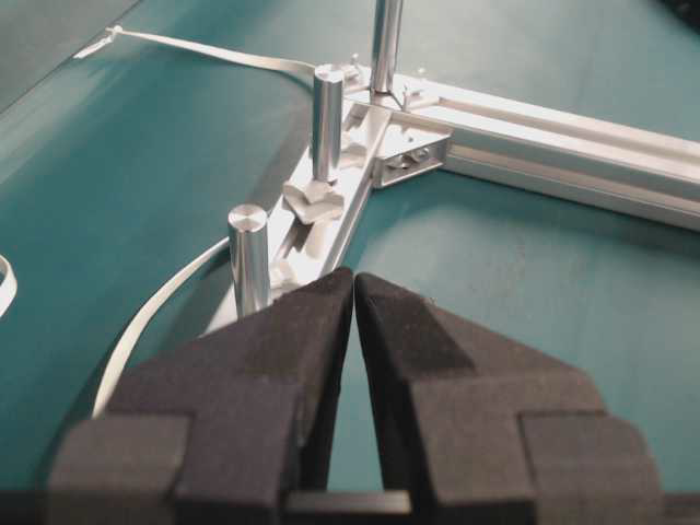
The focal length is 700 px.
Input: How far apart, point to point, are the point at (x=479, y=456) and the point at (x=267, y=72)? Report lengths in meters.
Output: 0.365
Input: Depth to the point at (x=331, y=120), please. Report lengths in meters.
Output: 0.283
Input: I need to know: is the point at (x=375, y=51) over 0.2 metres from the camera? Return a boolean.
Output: True
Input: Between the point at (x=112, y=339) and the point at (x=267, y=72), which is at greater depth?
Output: point at (x=267, y=72)
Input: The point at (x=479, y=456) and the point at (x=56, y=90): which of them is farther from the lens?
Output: point at (x=56, y=90)
